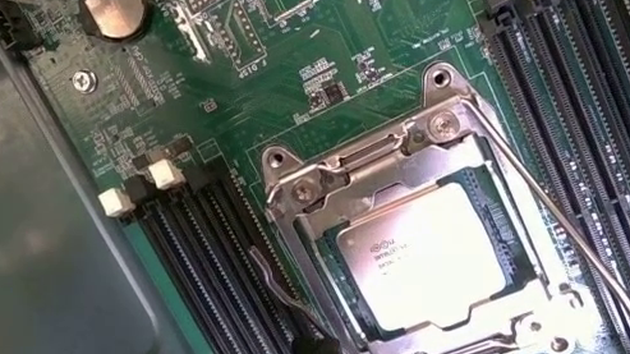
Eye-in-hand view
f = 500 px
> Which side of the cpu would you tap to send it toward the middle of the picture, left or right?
right
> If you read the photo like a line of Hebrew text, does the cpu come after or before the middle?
before
